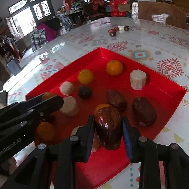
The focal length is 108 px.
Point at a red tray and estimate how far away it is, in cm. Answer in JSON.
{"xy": [169, 95], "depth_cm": 17.2}
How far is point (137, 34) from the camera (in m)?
0.39
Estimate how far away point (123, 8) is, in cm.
200.2
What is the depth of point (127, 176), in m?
0.11
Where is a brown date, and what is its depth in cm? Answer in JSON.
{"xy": [108, 127], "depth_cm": 9.4}
